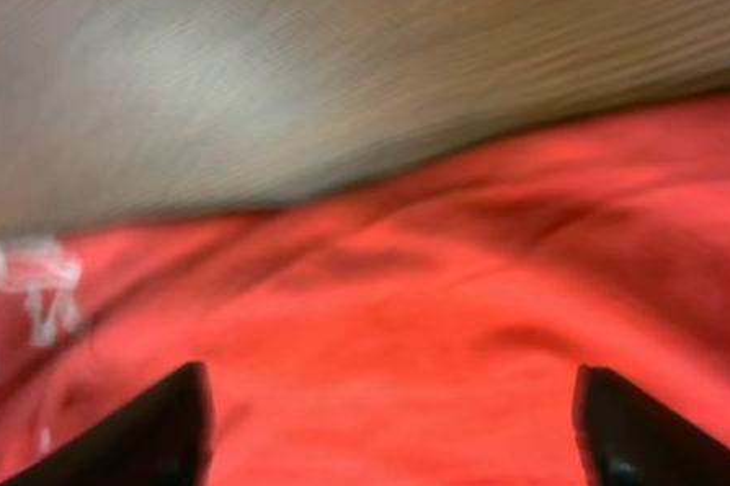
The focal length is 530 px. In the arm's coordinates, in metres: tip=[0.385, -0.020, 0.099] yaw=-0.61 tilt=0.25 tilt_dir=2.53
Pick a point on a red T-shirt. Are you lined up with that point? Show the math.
Red T-shirt: at (673, 245)
Going straight down, the gripper lands at: (479, 174)
Gap right in the picture ≈ 0.068 m
Gap up in the picture ≈ -0.019 m
Picture right, in the arm's axes = (cos(yaw), sin(yaw)) = (cos(-0.61), sin(-0.61)) = (0.820, -0.573)
Picture up, in the arm's axes = (-sin(yaw), cos(yaw)) = (0.573, 0.820)
Move = gap right × picture right + gap up × picture up = 0.068 × (0.820, -0.573) + (-0.019) × (0.573, 0.820) = (0.045, -0.055) m
New position = tip + move = (0.385, -0.020) + (0.045, -0.055) = (0.430, -0.075) m
Distance to move = √(0.045² + (-0.055)²) = 0.071 m
Lined up (within 0.02 m)? 0.071 ≥ 0.02, so no
